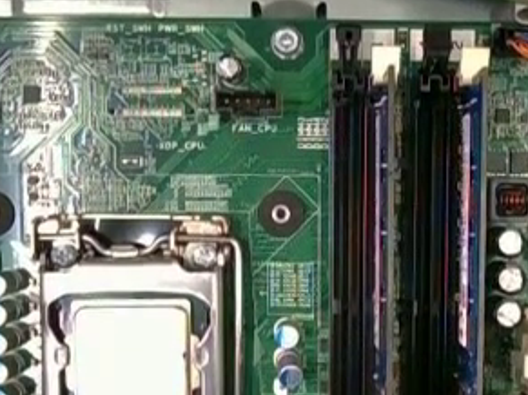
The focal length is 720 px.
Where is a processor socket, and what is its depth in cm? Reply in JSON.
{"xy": [127, 365], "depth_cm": 18.4}
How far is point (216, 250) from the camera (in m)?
0.186
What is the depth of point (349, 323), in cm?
18.5
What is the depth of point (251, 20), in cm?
18.3
